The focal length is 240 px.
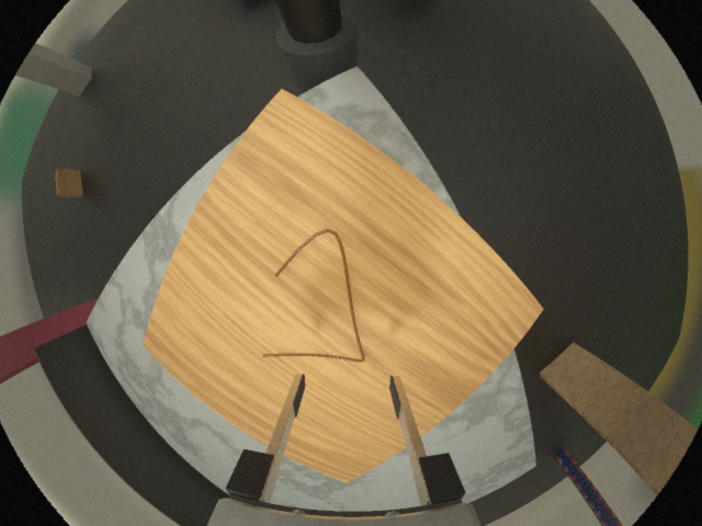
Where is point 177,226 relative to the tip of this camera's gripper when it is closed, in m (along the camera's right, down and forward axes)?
(-0.196, -0.131, 0.057)

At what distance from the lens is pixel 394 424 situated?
0.250m

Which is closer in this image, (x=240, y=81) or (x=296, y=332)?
(x=296, y=332)

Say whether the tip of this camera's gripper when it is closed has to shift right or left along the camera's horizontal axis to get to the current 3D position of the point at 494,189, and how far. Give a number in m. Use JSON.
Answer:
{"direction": "right", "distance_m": 0.682}

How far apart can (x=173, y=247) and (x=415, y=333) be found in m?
0.286

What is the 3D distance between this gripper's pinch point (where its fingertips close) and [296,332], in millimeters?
89

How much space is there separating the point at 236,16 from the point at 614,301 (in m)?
3.369

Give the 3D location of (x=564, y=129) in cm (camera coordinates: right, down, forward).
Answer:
(129.1, -80.7, 87.3)

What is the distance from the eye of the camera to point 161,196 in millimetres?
1013

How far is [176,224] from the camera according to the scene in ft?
0.726

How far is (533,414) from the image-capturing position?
3.810 ft

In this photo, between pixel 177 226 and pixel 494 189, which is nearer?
pixel 177 226

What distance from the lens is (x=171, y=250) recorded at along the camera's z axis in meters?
0.226

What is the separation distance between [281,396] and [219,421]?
0.135 metres

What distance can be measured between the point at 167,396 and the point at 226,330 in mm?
211

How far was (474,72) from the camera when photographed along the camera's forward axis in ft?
2.832

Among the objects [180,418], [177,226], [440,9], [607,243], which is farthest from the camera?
[607,243]

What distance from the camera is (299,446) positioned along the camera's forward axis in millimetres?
262

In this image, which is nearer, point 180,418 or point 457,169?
point 180,418

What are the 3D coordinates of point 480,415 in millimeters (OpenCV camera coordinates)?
(178, 209, 247)

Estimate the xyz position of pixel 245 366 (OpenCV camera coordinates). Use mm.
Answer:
(-124, 121, 243)

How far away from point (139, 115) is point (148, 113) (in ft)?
0.351

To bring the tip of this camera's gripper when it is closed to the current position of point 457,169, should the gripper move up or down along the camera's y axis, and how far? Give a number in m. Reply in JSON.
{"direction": "up", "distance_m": 0.515}

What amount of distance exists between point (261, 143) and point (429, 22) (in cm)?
149.4

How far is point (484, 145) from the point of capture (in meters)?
0.930

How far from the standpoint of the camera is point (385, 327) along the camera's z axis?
0.754 ft

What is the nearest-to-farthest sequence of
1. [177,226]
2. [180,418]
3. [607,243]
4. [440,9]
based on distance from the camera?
[177,226] → [180,418] → [440,9] → [607,243]
